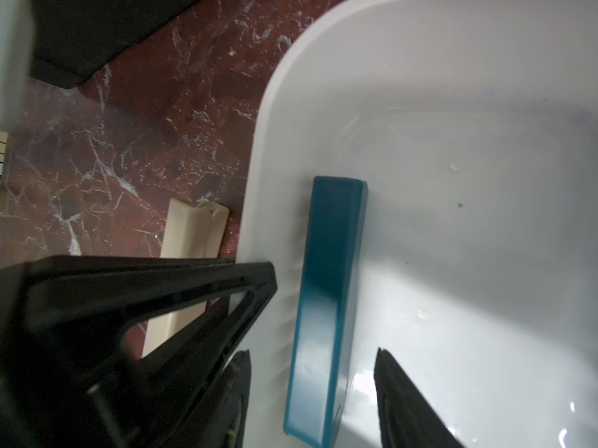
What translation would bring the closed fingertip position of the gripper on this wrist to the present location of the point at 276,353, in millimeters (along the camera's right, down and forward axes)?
(-18, 19, 49)

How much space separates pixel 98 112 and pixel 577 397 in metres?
0.430

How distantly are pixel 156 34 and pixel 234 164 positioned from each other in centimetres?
15.6

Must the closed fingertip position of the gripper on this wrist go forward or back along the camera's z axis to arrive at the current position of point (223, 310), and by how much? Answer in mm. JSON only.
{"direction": "forward", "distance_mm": 22}

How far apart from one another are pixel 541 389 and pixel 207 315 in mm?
160

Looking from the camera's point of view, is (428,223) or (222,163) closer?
(428,223)

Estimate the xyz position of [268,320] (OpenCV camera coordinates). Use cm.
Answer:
(-1.6, 4.8, 13.7)

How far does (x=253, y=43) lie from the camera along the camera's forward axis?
194mm

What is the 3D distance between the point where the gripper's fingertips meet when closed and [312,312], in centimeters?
3.7

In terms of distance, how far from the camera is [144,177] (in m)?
0.250

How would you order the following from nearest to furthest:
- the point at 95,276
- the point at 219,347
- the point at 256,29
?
the point at 95,276 < the point at 219,347 < the point at 256,29

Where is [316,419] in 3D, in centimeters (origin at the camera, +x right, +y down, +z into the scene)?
(0.9, 9.4, 13.1)

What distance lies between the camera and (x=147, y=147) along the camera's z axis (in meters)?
0.248

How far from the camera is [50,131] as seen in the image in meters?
0.332

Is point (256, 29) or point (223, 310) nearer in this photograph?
point (223, 310)

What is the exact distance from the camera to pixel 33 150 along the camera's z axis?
35.2 centimetres

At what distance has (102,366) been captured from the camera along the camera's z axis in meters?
0.068

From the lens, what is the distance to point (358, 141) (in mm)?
154

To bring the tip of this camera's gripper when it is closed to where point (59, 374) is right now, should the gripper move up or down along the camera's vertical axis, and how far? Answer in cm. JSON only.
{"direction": "up", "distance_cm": 1.7}

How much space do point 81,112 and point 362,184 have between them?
349 millimetres

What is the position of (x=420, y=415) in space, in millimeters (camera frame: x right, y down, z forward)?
(31, 46, 63)

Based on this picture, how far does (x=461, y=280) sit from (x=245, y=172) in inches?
6.22

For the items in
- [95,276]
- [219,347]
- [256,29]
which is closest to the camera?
[95,276]

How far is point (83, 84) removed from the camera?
0.299m

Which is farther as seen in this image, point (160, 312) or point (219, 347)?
point (219, 347)

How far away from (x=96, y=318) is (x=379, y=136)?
5.80 inches

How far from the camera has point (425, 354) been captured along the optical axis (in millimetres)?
137
